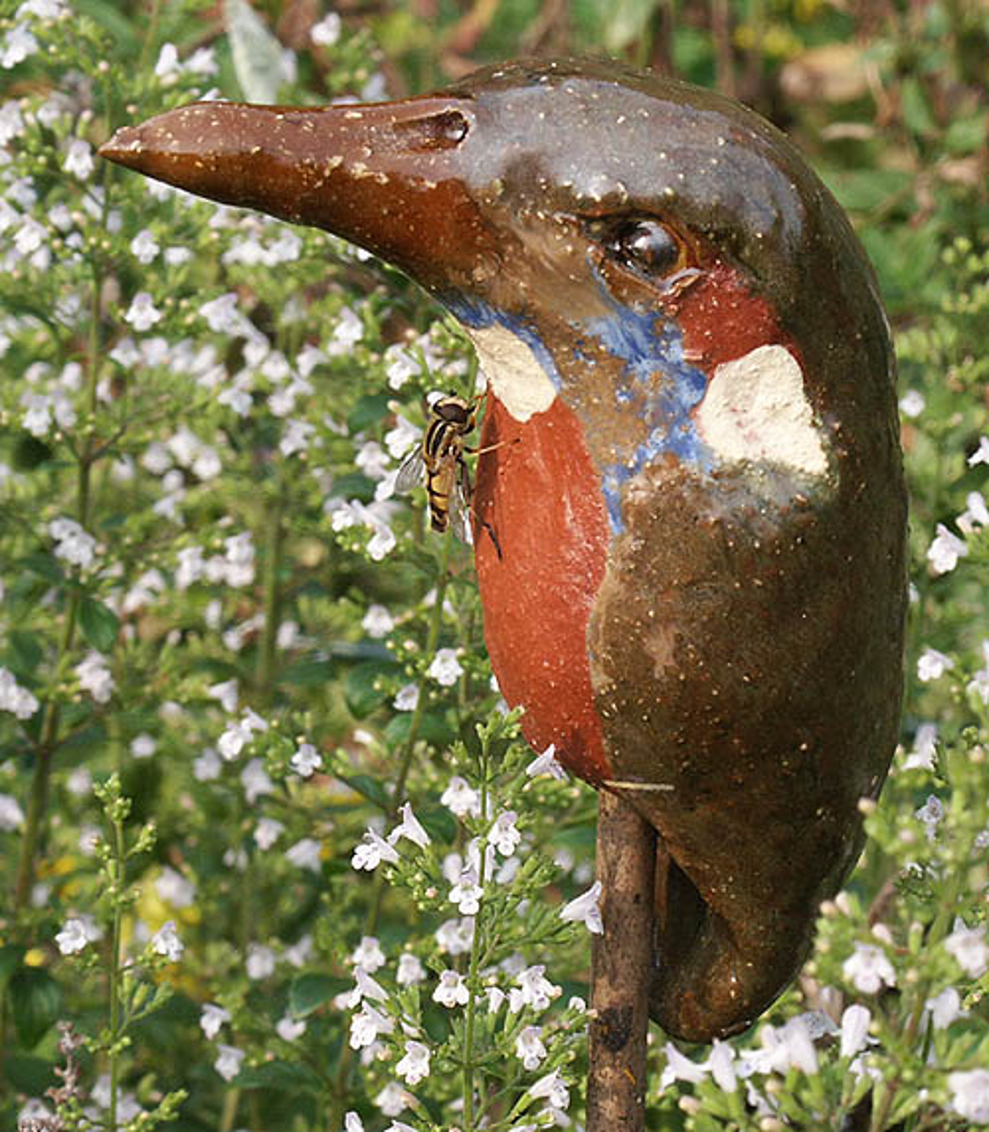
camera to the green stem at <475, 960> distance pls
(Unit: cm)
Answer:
It's about 28.1cm away.
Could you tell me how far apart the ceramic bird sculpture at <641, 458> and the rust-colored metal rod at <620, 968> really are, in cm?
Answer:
Estimated: 6.0cm.
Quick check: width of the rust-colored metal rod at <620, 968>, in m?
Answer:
Around 0.007m, I'd say.
